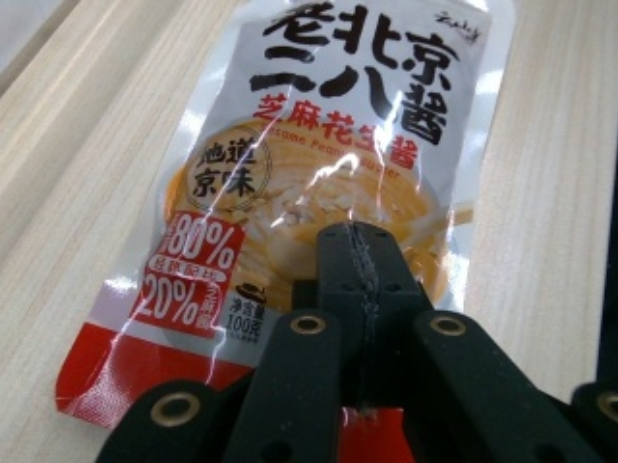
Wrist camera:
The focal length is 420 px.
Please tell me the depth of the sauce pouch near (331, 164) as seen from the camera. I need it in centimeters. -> Approx. 10.9 centimeters.
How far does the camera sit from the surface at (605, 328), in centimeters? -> Approx. 20.2 centimeters.
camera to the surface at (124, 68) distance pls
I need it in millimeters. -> Approx. 135 millimeters.
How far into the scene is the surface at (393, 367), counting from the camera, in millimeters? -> Approx. 76 millimeters.
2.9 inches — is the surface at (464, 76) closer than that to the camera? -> No.
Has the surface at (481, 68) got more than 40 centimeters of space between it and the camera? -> No.
